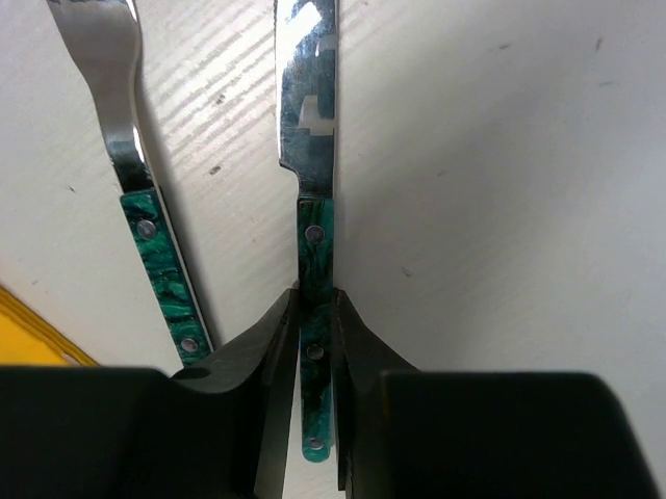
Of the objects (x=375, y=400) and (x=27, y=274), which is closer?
(x=375, y=400)

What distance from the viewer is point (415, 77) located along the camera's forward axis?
0.120 m

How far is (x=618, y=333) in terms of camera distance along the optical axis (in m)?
0.150

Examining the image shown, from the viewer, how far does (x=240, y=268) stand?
5.73 inches

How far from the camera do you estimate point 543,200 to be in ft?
0.433

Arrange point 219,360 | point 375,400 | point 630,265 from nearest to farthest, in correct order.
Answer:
1. point 375,400
2. point 219,360
3. point 630,265

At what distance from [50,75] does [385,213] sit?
4.44 inches

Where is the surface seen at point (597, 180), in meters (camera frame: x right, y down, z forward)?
(0.085, -0.024, 0.129)

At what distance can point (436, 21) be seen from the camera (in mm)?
114

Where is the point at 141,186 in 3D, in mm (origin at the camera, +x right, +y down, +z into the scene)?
(-61, -22, 129)

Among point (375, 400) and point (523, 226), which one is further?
point (523, 226)

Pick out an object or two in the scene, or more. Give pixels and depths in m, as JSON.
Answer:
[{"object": "knife", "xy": [316, 234], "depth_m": 0.134}, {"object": "fork", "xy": [145, 225], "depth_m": 0.131}, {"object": "dinner table", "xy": [500, 208], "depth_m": 0.134}]

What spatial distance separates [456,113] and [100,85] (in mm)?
108

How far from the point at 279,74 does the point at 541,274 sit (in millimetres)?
110

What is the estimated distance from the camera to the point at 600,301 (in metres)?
0.145

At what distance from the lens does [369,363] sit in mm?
81

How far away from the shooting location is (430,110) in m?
0.123

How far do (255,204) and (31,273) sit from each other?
91mm
